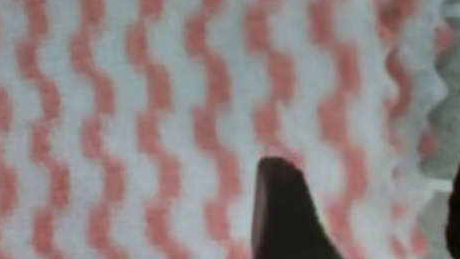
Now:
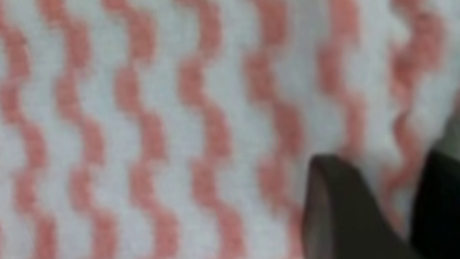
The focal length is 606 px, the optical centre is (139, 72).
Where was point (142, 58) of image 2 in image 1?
[151, 14]
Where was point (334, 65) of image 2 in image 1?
[323, 18]
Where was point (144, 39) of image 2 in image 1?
out of view
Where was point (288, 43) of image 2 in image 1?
[282, 0]
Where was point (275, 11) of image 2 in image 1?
out of view
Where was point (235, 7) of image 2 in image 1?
out of view
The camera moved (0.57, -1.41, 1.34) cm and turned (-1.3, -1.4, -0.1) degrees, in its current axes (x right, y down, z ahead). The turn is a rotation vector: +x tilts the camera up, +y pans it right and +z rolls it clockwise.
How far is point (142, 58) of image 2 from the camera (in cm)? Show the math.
In image 1: (151, 14)
Lens distortion: small
Corrected for the turn = (151, 14) rotated by (1.3, 1.4, 0.1) degrees = (166, 0)
Disparity in y = 0 - 58 = -58 px
Pixels from centre = 0 - 72 = -72 px
Depth = (focal length * move down - pixels from centre * move ahead) / disparity = (606 * (-1.41) - (-72) * 1.34) / (-58) = (-854.46 - (-96.48)) / (-58) = -757.98 / (-58) = 13.1 cm
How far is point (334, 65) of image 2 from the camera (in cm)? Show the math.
In image 1: (323, 18)
Lens distortion: small
Corrected for the turn = (323, 18) rotated by (1.3, 1.4, 0.1) degrees = (340, 4)
Disparity in y = 4 - 65 = -61 px
Pixels from centre = 4 - 72 = -68 px
Depth = (focal length * move down - pixels from centre * move ahead) / disparity = (606 * (-1.41) - (-68) * 1.34) / (-61) = (-854.46 - (-91.12)) / (-61) = -763.34 / (-61) = 12.5 cm
